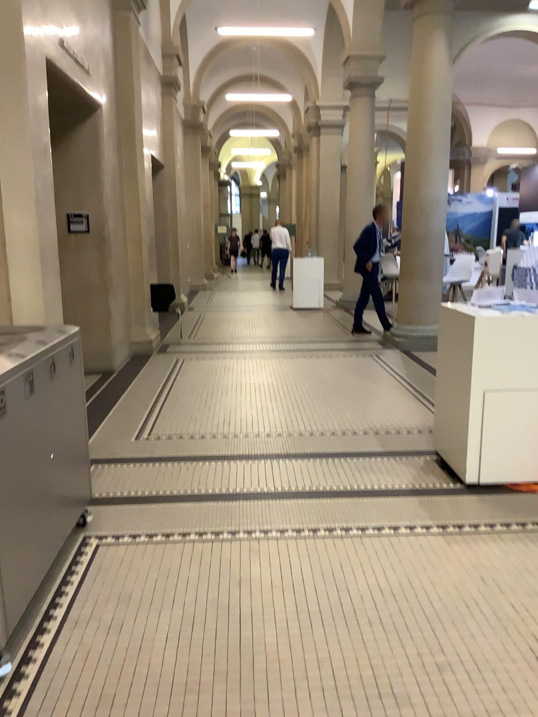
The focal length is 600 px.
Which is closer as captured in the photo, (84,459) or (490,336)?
(84,459)

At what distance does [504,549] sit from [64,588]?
2.00 meters

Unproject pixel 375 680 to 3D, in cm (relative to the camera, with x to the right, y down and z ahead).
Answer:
(36, 109, 197)

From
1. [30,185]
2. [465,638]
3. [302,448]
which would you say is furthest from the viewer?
[302,448]

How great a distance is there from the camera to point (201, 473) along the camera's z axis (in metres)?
3.72

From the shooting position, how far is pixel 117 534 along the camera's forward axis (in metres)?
2.96

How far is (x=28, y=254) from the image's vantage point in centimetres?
320

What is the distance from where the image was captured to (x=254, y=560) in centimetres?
272

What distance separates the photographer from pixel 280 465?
12.7ft

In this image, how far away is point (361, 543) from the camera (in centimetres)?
288

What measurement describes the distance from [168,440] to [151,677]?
238 centimetres

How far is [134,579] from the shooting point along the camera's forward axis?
2568 mm

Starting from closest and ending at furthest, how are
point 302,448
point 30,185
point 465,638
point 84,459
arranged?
point 465,638 < point 84,459 < point 30,185 < point 302,448

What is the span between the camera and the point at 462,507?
323 cm

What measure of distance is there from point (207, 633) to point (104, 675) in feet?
1.28

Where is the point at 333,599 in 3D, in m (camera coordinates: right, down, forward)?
(0.27, 1.01, 2.42)

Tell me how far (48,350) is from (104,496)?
128 cm

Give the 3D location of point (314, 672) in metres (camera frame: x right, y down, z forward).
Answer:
(0.16, 1.09, 2.01)

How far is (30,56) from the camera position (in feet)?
12.7

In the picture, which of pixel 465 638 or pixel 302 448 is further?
pixel 302 448

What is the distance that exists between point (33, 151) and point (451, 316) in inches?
102

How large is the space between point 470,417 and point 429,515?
0.60m
